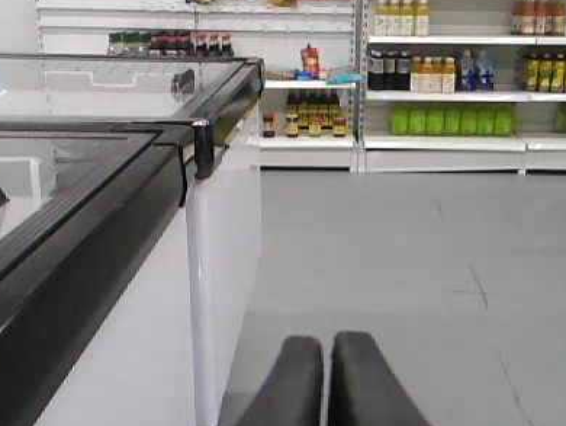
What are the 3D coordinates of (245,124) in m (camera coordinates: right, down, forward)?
(-0.076, -0.184, 1.492)

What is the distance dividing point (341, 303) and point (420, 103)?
193.4 cm

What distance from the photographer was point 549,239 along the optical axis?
293.2cm

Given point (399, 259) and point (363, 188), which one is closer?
point (399, 259)

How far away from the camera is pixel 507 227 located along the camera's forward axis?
3.077m

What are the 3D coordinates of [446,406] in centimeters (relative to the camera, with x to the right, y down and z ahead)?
(41.4, 49.0, 180.7)

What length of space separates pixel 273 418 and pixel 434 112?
13.283 feet

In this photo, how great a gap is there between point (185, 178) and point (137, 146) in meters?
0.069

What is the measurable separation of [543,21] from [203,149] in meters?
3.357

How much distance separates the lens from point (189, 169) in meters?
0.933

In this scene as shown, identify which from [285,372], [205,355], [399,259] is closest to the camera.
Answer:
[285,372]

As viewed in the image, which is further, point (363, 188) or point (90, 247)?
point (363, 188)

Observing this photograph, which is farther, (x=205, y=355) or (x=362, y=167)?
(x=362, y=167)

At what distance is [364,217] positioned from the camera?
322.6cm

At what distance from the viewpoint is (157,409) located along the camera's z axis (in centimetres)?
84.3

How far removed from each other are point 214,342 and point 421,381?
942 mm

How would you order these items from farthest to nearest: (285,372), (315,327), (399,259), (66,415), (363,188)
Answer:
1. (363,188)
2. (399,259)
3. (315,327)
4. (66,415)
5. (285,372)

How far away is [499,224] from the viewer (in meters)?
3.120

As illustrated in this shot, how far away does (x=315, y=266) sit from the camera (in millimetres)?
2686

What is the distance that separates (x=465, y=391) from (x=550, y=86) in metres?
2.542

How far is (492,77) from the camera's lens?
3949 millimetres

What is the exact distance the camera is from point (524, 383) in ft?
6.243

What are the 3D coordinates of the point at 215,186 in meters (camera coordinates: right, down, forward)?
(-0.104, -0.041, 1.121)
